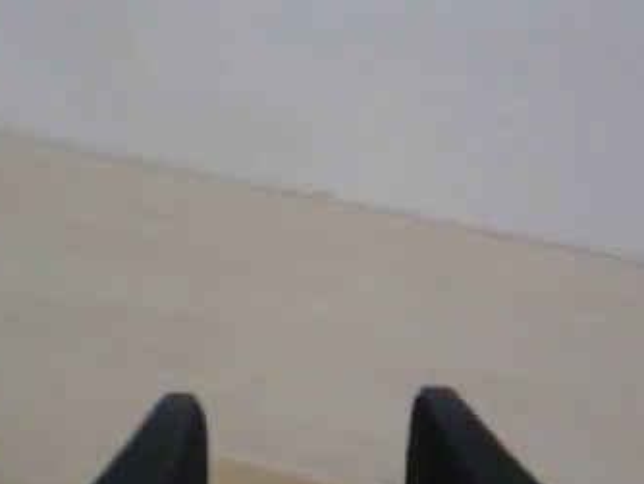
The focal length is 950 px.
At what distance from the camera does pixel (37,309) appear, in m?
It's roughly 0.663 metres from the lens.
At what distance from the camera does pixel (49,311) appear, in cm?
66.2 centimetres, roughly.
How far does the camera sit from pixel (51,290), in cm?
67.7 centimetres or so.
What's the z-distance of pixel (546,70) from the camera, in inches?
Close to 24.0 inches.
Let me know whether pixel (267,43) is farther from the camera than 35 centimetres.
Yes
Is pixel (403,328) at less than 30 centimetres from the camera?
No
